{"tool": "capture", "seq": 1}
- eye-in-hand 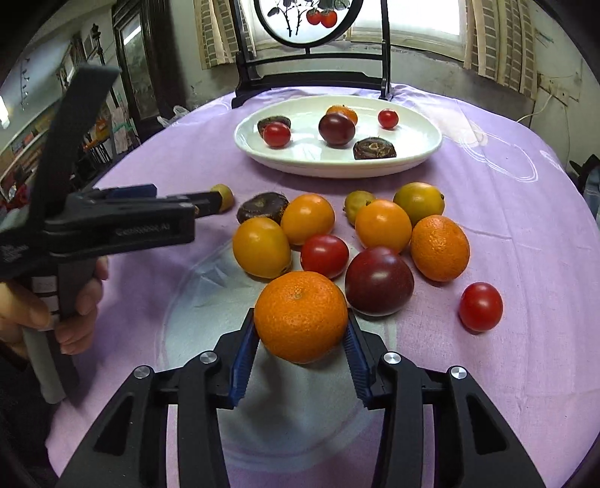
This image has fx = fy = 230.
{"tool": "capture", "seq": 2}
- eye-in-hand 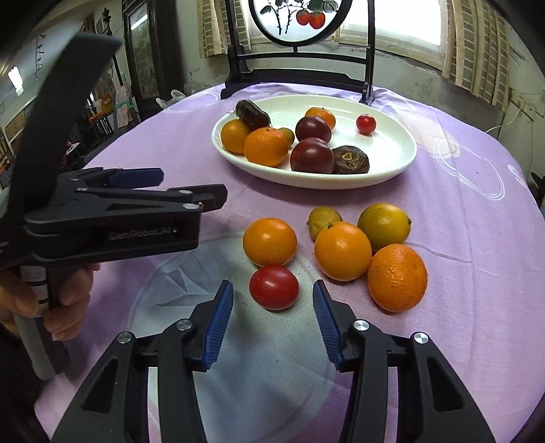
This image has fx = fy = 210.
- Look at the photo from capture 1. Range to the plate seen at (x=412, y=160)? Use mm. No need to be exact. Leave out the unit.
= 170
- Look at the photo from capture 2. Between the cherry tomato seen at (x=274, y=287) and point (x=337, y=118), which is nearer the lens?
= cherry tomato seen at (x=274, y=287)
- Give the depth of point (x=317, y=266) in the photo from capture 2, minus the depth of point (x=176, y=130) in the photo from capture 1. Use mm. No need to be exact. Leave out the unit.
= -240
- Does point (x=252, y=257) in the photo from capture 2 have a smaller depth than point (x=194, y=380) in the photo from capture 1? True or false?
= false
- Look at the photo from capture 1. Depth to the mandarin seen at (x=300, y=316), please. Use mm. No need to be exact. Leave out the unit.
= 93
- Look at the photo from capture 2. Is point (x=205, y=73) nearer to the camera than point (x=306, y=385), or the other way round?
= point (x=306, y=385)
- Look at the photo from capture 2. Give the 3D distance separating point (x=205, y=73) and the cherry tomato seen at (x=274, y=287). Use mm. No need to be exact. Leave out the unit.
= 1597
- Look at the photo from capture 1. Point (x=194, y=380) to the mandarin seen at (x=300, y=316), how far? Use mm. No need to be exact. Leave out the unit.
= 49
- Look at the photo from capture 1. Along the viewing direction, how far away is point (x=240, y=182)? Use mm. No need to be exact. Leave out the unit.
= 231
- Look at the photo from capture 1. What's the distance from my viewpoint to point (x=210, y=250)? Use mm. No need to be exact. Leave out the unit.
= 178
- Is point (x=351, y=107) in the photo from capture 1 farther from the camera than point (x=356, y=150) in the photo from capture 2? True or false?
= true
